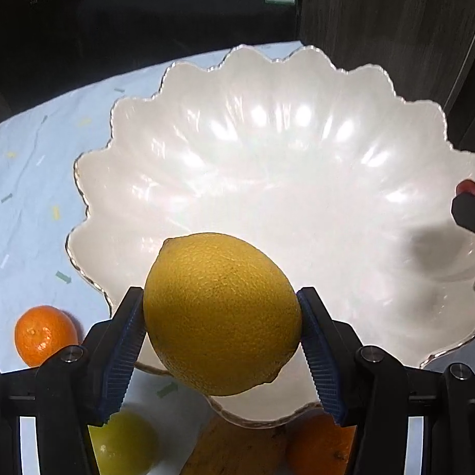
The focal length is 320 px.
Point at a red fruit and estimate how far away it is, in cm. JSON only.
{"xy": [468, 187], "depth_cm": 13.4}
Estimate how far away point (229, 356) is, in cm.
9.0
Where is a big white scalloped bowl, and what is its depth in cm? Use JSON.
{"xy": [276, 171], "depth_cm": 25.8}
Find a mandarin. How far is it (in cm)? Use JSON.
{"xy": [44, 333], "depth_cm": 16.4}
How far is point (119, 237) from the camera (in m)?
0.20
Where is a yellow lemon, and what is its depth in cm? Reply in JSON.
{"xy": [219, 310], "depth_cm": 9.2}
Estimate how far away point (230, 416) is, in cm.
11.0
